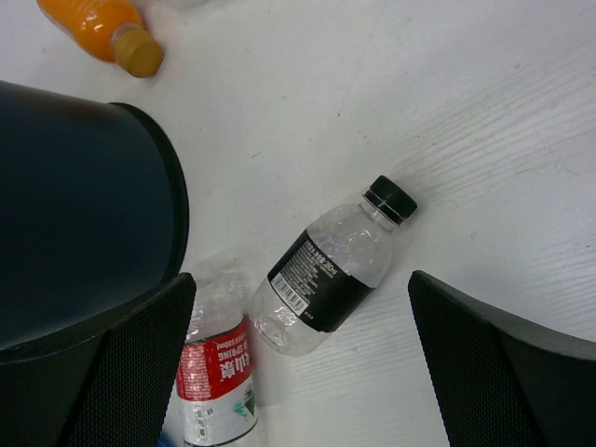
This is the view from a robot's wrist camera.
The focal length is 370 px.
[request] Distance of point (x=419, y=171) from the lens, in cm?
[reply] 24.8 centimetres
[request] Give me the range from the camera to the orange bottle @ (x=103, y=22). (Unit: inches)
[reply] 12.6 inches
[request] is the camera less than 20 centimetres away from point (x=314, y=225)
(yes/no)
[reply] no
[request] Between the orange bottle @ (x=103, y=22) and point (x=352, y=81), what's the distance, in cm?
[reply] 23.3 centimetres
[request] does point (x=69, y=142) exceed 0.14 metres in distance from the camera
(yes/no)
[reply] yes
